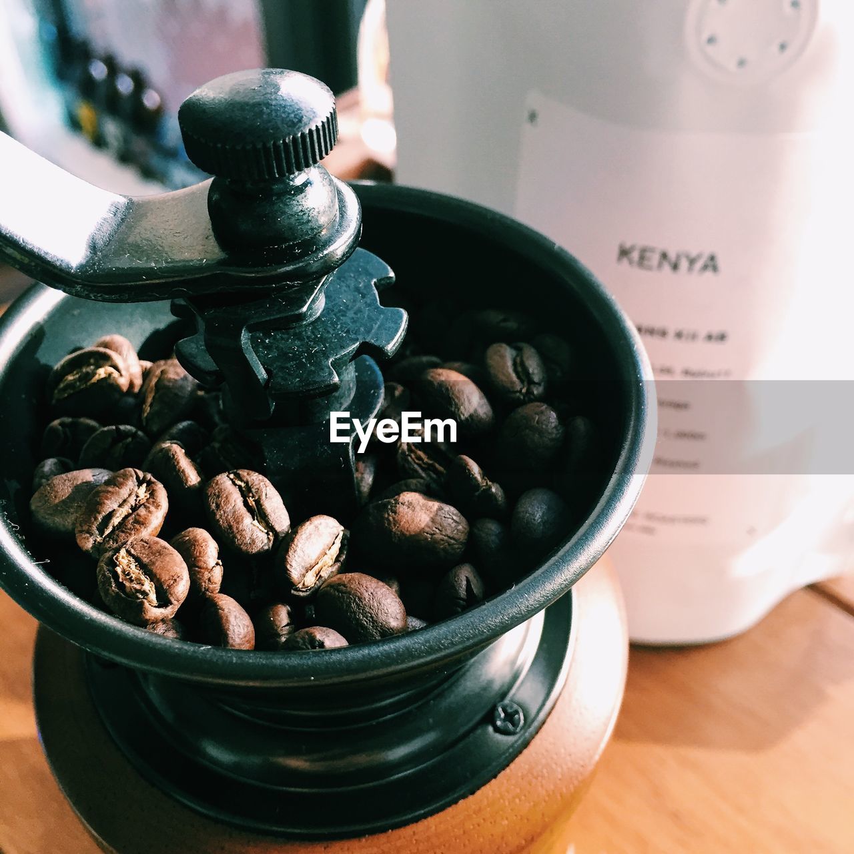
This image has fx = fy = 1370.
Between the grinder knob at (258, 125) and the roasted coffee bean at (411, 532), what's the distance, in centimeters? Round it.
5
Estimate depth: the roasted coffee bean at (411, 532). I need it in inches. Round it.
6
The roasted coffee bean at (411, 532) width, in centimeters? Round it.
1
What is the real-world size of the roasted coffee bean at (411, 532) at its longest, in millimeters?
13
